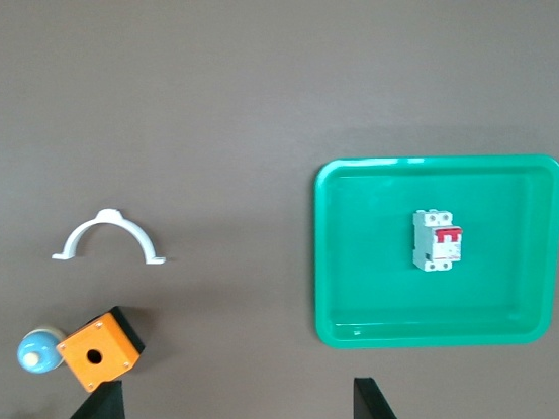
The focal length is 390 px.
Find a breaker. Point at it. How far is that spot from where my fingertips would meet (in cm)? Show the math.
Where the fingertips would meet: at (238, 386), depth ≈ 16.4 cm
Breaker: at (438, 237), depth ≈ 48.9 cm
Ahead = object depth − fingertip depth = 48.9 − 16.4 = 32.5 cm
Right of the fingertips ≈ 22.9 cm
Down from the fingertips ≈ -6.8 cm
Distance = √(ahead² + right² + down²) = √(32.5² + 22.9² + (-6.8)²) = 40.3 cm
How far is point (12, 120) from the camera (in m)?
0.52
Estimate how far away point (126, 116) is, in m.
0.52
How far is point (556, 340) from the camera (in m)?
0.58
